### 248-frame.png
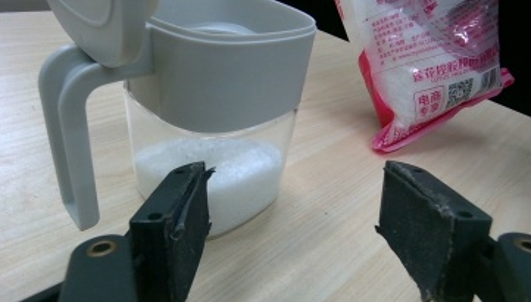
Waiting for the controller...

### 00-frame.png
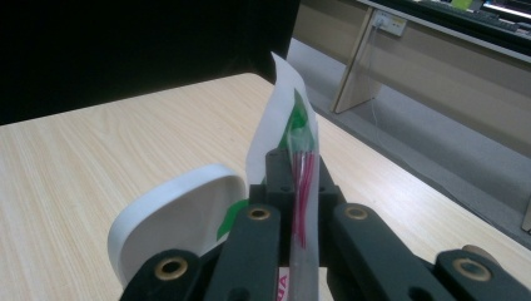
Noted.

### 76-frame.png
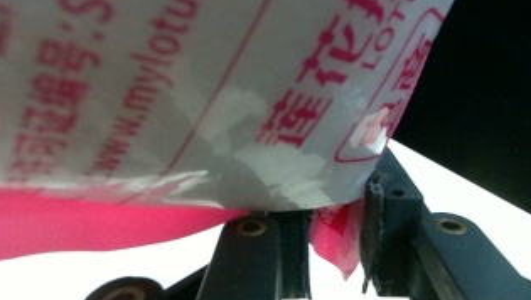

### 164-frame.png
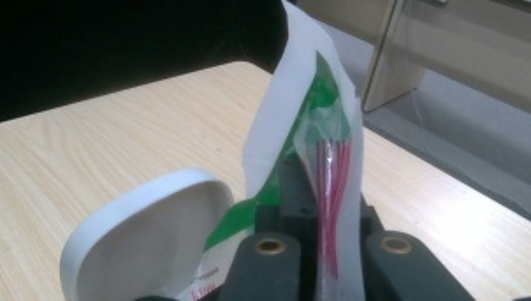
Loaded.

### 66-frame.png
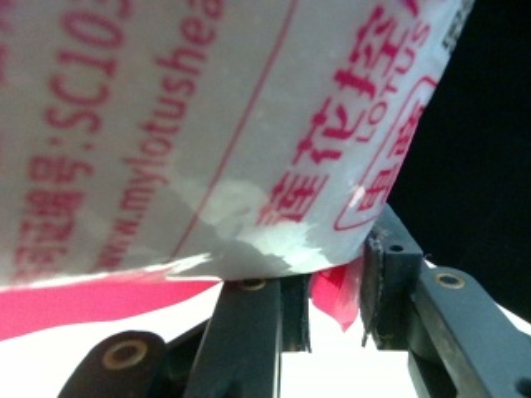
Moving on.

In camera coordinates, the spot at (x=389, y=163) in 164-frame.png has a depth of 48.5 centimeters.
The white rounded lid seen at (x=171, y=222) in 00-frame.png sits 12.5 centimeters from the camera.
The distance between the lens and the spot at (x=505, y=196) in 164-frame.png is 154.3 centimeters.
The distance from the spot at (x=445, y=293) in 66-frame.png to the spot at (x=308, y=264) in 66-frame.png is 2.9 centimeters.
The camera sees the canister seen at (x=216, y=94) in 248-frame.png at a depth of 11.6 centimeters.
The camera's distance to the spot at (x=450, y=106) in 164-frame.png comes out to 208.8 centimeters.
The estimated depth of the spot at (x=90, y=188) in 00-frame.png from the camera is 32.4 centimeters.
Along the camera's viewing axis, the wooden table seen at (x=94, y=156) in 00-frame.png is 36.2 centimeters out.
